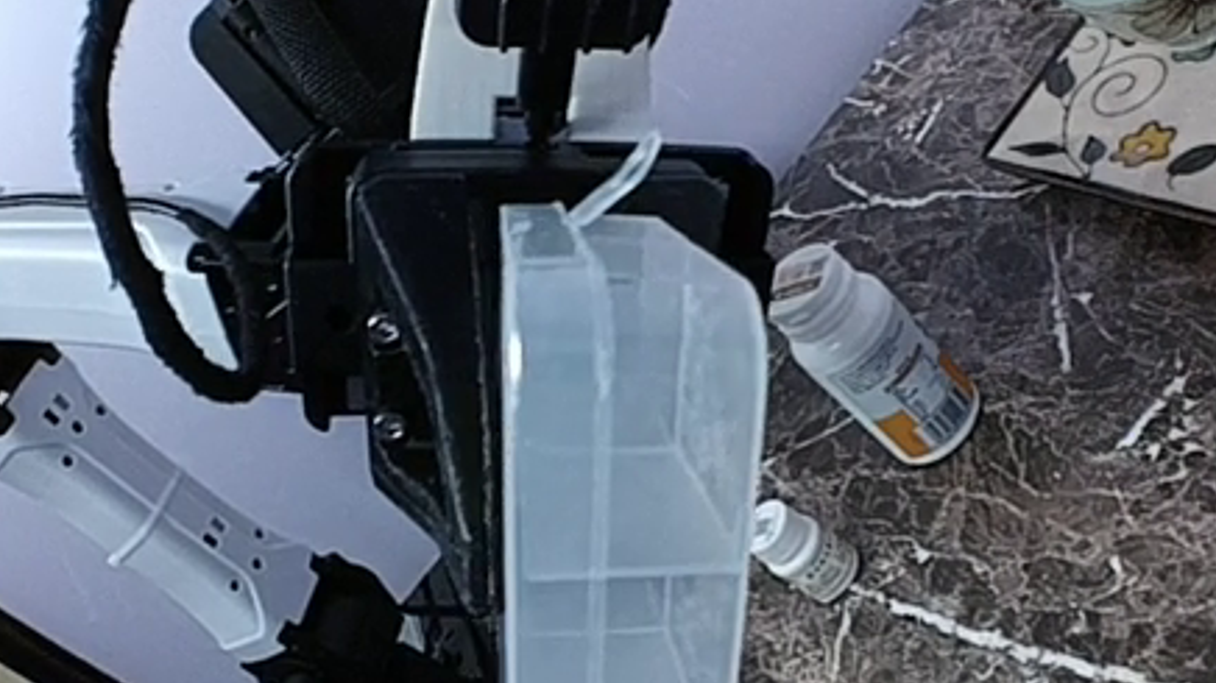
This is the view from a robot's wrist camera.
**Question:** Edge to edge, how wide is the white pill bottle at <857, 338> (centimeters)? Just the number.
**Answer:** 5

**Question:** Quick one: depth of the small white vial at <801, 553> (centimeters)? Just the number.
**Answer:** 40

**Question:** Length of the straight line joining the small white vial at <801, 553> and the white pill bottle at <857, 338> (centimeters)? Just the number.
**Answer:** 9

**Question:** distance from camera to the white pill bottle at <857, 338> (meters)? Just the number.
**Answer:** 0.38

